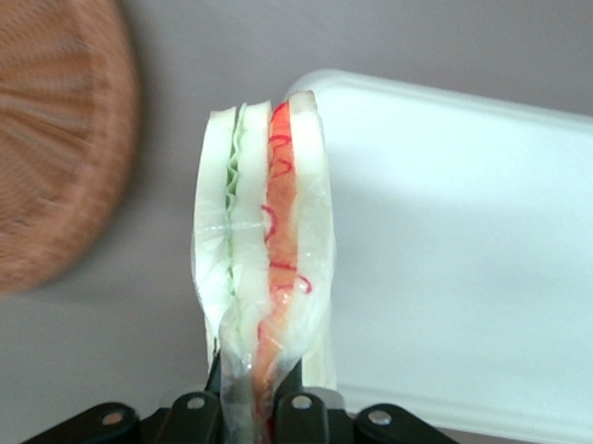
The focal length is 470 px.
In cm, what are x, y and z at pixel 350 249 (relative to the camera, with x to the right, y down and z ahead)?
(4.2, 2.1, 36.1)

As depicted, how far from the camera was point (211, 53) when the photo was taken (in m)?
0.328

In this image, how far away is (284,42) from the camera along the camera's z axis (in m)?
0.325

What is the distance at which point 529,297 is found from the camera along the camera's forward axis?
1.203 ft

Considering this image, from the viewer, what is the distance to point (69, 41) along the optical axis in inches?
12.37

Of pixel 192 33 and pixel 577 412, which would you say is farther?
pixel 577 412

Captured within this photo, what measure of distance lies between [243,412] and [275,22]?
27.2cm

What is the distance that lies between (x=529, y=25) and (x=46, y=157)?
0.352 metres

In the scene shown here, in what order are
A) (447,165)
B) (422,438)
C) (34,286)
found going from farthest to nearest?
(34,286)
(447,165)
(422,438)

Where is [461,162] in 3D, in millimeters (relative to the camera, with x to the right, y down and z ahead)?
(121, -44, 340)

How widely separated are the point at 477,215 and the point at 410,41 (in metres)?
0.136

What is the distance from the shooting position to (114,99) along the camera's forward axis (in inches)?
11.06

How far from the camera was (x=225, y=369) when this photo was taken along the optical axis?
0.439 ft

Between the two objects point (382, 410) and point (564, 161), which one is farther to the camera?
point (564, 161)

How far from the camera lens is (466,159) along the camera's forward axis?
34.0 cm

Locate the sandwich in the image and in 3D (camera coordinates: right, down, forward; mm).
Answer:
[263,234], at (-10, 4, 145)

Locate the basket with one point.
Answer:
(12, 100)

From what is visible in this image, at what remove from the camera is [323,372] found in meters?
0.140

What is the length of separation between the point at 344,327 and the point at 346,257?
2.35 inches
